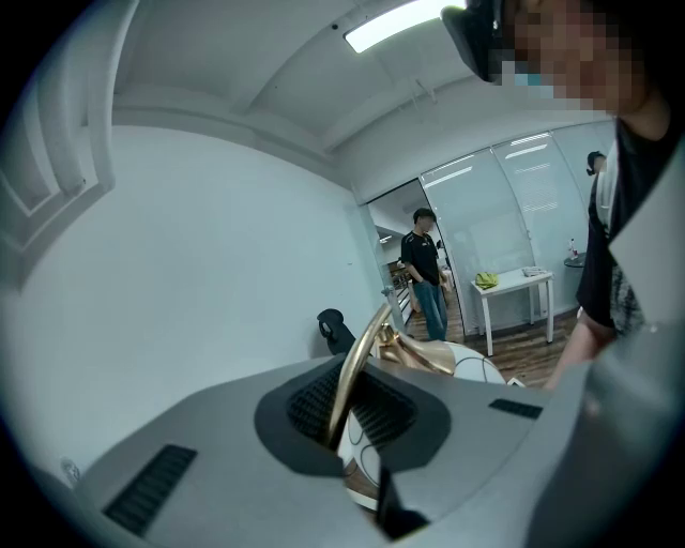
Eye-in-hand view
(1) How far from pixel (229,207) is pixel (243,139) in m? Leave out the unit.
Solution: 0.87
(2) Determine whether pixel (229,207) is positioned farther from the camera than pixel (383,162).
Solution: no
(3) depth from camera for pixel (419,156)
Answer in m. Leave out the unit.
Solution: 1.83
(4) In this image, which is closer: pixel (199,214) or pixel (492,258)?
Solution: pixel (199,214)
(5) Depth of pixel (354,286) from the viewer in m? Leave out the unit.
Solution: 1.70
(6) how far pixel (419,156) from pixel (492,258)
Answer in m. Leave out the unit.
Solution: 1.67
